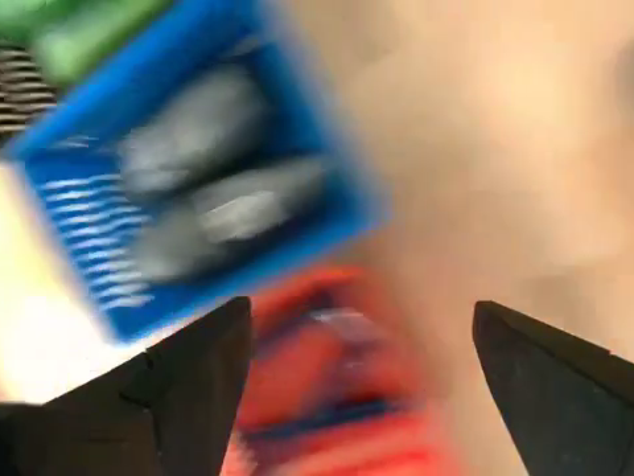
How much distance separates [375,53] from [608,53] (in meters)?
0.097

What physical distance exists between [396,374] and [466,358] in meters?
0.037

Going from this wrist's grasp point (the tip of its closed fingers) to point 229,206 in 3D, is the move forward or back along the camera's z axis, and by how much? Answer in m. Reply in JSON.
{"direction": "forward", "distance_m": 0.087}

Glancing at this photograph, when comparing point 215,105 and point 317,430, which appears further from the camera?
point 317,430

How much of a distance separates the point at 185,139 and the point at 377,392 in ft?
0.517

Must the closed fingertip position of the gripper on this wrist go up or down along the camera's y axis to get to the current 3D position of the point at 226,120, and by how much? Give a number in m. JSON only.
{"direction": "up", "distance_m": 0.071}

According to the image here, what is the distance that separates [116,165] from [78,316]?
0.125 m

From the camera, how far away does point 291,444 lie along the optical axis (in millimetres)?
236

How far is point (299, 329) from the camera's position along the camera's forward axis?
236 mm

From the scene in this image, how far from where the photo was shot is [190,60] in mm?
194

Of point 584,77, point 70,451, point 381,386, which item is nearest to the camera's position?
point 70,451

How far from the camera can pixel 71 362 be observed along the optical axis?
12.28 inches

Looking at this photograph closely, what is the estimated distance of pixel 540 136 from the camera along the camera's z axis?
0.185m

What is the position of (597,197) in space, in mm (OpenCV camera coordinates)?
(122, -17, 182)

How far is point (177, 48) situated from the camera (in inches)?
7.17

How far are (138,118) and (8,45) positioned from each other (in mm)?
103

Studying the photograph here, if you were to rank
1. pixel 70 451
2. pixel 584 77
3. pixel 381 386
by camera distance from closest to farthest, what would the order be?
pixel 70 451 → pixel 584 77 → pixel 381 386

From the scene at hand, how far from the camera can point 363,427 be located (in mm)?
221

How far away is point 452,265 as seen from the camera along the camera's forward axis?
0.208 m

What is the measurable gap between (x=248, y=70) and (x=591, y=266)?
6.84 inches

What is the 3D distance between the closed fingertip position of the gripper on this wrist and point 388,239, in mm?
112

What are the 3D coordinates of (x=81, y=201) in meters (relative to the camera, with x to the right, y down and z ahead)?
(-0.124, -0.019, 0.226)

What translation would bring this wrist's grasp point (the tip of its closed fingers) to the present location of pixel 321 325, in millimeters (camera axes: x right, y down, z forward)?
(-10, 27, 121)

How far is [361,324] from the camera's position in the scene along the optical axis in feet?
0.719

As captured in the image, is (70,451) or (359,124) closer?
(70,451)

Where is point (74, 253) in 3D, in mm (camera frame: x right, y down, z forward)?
(-122, 8, 215)
